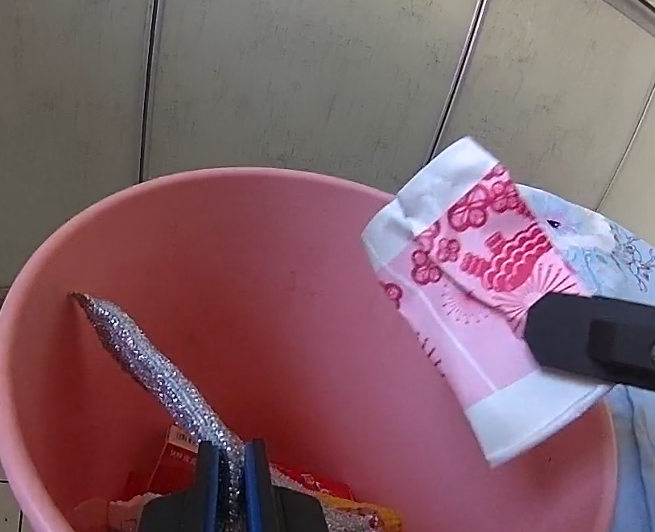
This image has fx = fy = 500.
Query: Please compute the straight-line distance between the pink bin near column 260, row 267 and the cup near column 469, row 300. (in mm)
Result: 147
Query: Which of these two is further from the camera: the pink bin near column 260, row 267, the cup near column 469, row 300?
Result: pink bin
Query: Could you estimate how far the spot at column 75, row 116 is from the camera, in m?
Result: 0.537
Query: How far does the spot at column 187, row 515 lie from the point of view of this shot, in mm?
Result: 82
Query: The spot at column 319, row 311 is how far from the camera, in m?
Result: 0.283
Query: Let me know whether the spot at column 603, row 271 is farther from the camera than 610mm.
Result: no
